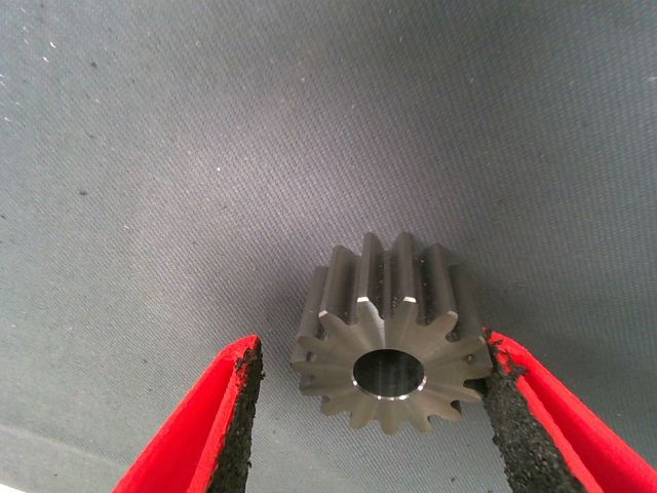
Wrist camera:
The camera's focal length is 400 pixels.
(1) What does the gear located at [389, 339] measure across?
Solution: I'd say 3.9 centimetres.
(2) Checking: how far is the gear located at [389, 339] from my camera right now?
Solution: It's 7.5 centimetres away.
